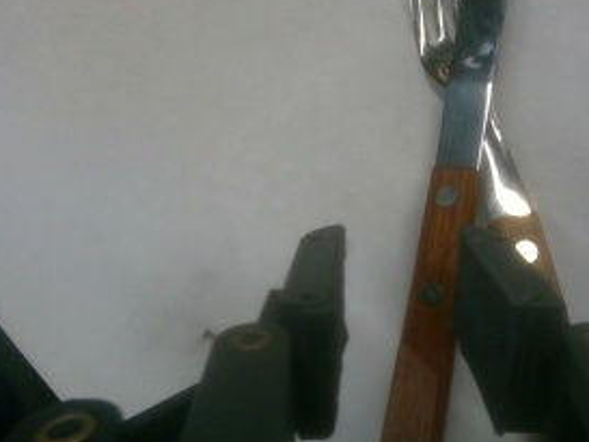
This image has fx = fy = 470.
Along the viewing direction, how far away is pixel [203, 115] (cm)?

17.0

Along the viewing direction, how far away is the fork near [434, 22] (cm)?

15.7

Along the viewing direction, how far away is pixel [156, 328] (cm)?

15.2

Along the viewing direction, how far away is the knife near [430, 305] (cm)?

10.7

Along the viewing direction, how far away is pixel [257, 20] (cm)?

17.5

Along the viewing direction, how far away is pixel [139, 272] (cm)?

15.9

